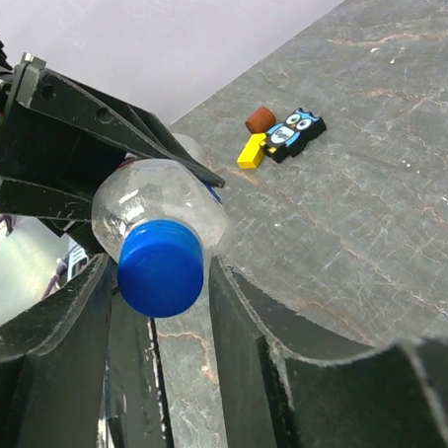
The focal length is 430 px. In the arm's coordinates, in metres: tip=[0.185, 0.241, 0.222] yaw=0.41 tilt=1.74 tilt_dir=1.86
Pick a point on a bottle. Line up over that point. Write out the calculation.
Bottle: at (159, 230)
Where the gripper would land: below the image
Error right in the image ≈ 0.005 m
Error up in the image ≈ 0.006 m
Image right, in the arm's axes = (cos(yaw), sin(yaw)) = (cos(0.41), sin(0.41)) = (0.917, 0.399)
Image up, in the arm's axes = (-sin(yaw), cos(yaw)) = (-0.399, 0.917)
Move = error right × image right + error up × image up = 0.005 × (0.917, 0.399) + 0.006 × (-0.399, 0.917) = (0.002, 0.007) m
Goal = tip + move = (0.185, 0.241) + (0.002, 0.007) = (0.187, 0.248) m
Length of the move = √(0.002² + 0.007²) = 0.007 m
Lined up already (within 0.02 m)? 0.007 < 0.02, so yes
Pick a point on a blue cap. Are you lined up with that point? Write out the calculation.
Blue cap: at (162, 261)
Where the gripper would land: below the image
Error right in the image ≈ 0.004 m
Error up in the image ≈ -0.006 m (measured in the arm's xy plane; from this camera angle, the point appears above the landing spot)
Image right, in the arm's axes = (cos(yaw), sin(yaw)) = (cos(0.41), sin(0.41)) = (0.917, 0.399)
Image up, in the arm's axes = (-sin(yaw), cos(yaw)) = (-0.399, 0.917)
Move = error right × image right + error up × image up = 0.004 × (0.917, 0.399) + (-0.006) × (-0.399, 0.917) = (0.006, -0.004) m
Goal = tip + move = (0.185, 0.241) + (0.006, -0.004) = (0.191, 0.237) m
Length of the move = √(0.006² + (-0.004)²) = 0.007 m
Lined up (within 0.02 m)? 0.007 < 0.02, so yes
